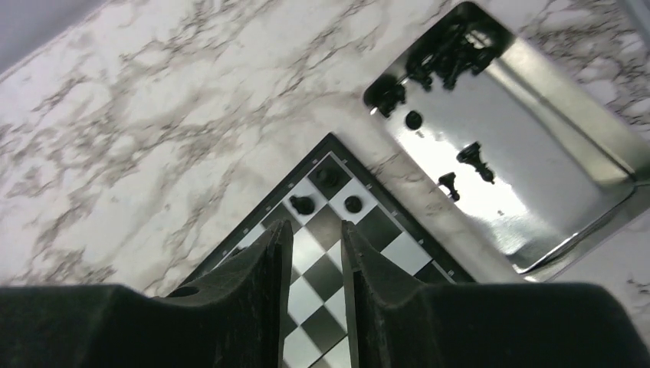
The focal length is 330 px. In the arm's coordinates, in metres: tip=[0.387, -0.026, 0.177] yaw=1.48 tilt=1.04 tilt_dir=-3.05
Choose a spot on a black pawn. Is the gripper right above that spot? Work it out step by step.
Black pawn: at (352, 203)
Spot straight below the gripper: (374, 230)
Gap right in the picture ≈ -0.015 m
Gap up in the picture ≈ 0.024 m
Picture right, in the arm's axes = (cos(yaw), sin(yaw)) = (cos(1.48), sin(1.48)) = (0.091, 0.996)
Picture up, in the arm's axes = (-sin(yaw), cos(yaw)) = (-0.996, 0.091)
Move = gap right × picture right + gap up × picture up = -0.015 × (0.091, 0.996) + 0.024 × (-0.996, 0.091) = (-0.025, -0.013) m
Target = tip + move = (0.387, -0.026) + (-0.025, -0.013) = (0.362, -0.039) m
Distance to move = √((-0.025)² + (-0.013)²) = 0.028 m
Lined up (within 0.02 m)? 0.028 ≥ 0.02, so no
